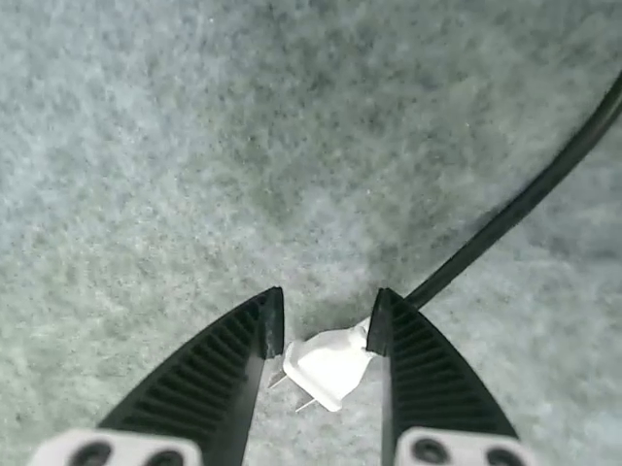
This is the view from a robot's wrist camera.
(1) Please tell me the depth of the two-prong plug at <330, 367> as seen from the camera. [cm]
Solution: 13.2
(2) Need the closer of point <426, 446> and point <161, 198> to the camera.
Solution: point <426, 446>
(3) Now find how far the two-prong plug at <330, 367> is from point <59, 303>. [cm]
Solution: 10.6
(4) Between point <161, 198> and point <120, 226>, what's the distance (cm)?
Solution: 1.9
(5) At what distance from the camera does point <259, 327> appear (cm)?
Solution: 11.0
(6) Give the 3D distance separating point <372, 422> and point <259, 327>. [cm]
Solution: 6.9
